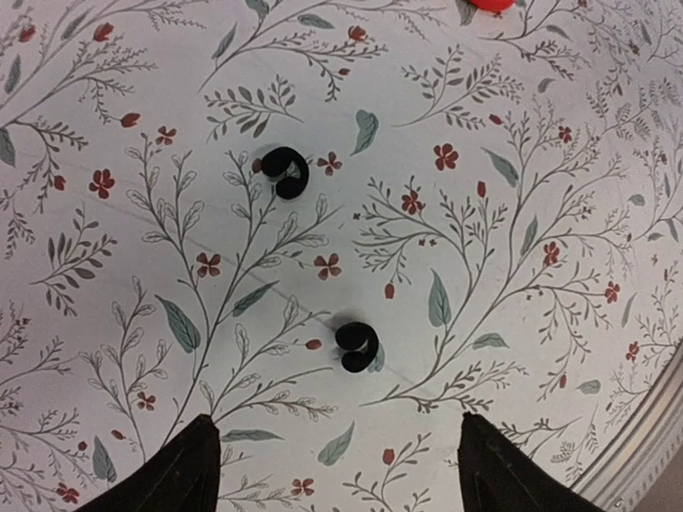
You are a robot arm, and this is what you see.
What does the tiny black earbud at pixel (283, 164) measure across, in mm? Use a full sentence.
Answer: The tiny black earbud at pixel (283, 164) measures 18 mm across.
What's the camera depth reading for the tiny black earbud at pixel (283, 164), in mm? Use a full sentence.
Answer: The distance between the camera and the tiny black earbud at pixel (283, 164) comes out to 180 mm.
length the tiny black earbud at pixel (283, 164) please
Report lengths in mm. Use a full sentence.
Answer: Physically, the tiny black earbud at pixel (283, 164) is about 26 mm in length.
